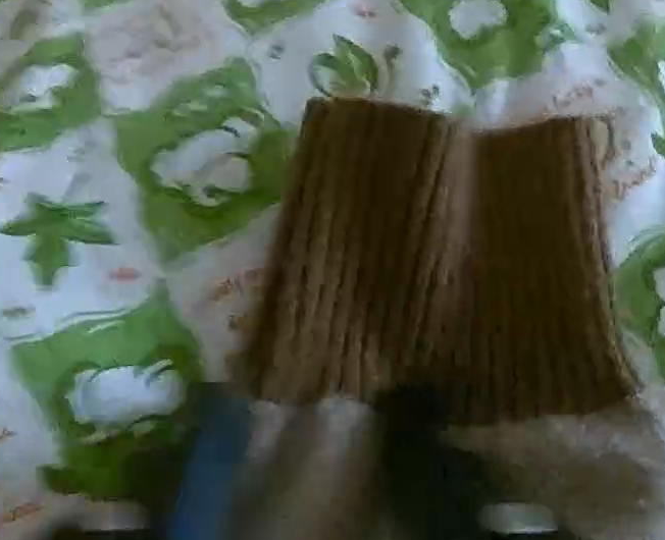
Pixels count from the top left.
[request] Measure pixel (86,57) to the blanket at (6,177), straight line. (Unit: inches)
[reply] About 1.7 in.
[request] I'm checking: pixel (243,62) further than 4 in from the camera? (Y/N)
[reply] Y
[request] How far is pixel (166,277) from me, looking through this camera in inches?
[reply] 5.0 in, roughly.
